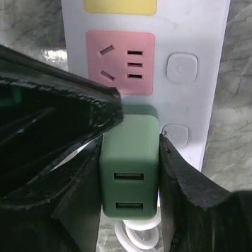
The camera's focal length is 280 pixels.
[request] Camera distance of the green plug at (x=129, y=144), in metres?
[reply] 0.12 meters
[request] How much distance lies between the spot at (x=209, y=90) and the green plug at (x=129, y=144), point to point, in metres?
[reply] 0.05 meters
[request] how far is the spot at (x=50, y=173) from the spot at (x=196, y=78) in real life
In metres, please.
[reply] 0.08 meters
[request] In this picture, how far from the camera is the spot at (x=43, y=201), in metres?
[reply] 0.07 meters
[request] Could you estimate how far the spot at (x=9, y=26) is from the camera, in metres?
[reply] 0.17 meters
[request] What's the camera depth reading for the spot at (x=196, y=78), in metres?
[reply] 0.14 meters
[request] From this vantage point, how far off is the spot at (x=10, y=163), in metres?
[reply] 0.10 meters
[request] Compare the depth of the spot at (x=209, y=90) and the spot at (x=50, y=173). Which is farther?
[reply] the spot at (x=209, y=90)
